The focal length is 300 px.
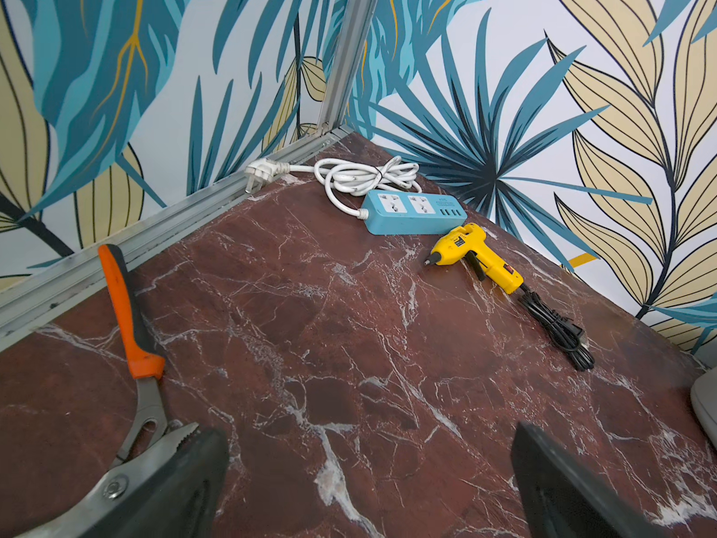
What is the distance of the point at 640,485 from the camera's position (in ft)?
0.99

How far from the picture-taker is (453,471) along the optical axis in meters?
0.25

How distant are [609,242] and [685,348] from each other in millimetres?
248

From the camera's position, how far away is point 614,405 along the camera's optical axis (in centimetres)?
35.8

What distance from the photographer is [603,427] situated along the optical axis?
33.2cm

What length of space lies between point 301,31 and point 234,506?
19.11 inches

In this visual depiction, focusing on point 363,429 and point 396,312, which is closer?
point 363,429

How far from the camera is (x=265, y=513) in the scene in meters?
0.20

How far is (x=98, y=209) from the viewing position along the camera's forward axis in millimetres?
297

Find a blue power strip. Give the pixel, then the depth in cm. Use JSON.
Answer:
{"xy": [410, 211], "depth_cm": 40.1}

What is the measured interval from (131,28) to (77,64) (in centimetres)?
4.8

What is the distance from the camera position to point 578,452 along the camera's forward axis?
0.30 m

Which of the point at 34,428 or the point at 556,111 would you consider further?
the point at 556,111

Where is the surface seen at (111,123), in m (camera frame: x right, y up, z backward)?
(-0.209, 0.116, -0.263)

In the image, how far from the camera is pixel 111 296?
8.76 inches

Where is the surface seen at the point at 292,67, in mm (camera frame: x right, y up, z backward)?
(-93, 269, -433)

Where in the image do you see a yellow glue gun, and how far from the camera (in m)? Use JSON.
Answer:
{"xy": [475, 256], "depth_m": 0.412}

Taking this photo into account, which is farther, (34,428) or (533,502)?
(34,428)

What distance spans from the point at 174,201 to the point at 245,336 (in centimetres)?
21.9
